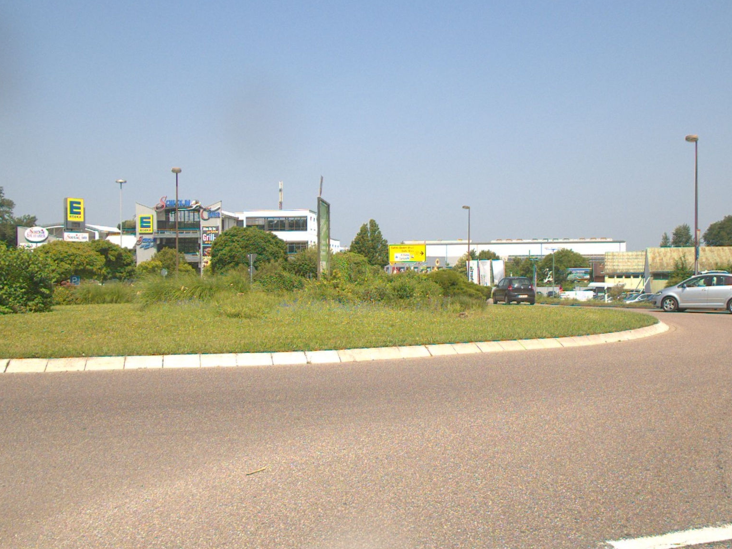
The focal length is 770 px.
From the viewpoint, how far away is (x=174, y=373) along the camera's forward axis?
33.7 feet

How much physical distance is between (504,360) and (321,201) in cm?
1355

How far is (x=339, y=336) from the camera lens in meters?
13.3

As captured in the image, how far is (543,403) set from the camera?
8234 mm

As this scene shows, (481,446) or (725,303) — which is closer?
(481,446)

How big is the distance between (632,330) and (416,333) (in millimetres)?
5264

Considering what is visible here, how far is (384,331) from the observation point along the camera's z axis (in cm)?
1404

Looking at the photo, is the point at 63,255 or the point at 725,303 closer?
the point at 725,303

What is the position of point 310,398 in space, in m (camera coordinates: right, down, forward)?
(-0.60, 1.28, 8.38)

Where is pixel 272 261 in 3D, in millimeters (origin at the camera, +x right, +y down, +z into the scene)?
(-6871, -890, 56715)

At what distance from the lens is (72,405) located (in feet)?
26.9

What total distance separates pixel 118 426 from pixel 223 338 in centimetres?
543

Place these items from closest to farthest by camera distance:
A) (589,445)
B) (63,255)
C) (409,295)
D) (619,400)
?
(589,445), (619,400), (409,295), (63,255)

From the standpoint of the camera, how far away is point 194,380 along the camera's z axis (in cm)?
968

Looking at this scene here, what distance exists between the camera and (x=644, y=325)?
57.0ft

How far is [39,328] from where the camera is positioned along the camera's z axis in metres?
14.6

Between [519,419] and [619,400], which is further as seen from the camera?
[619,400]

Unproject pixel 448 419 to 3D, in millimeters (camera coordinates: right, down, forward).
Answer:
(806, 1345, 7487)

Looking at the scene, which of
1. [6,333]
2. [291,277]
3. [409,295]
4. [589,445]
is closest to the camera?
[589,445]

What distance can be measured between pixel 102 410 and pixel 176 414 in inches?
42.7

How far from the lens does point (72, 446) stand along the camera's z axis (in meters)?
6.53

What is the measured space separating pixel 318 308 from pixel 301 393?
8019 millimetres

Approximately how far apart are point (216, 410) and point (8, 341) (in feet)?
21.4
